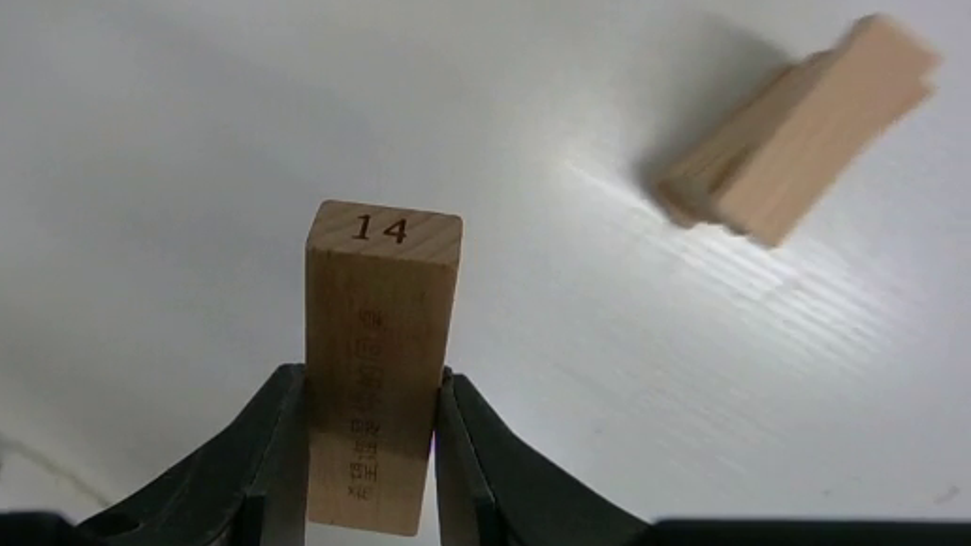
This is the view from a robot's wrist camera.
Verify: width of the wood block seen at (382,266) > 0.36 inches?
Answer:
yes
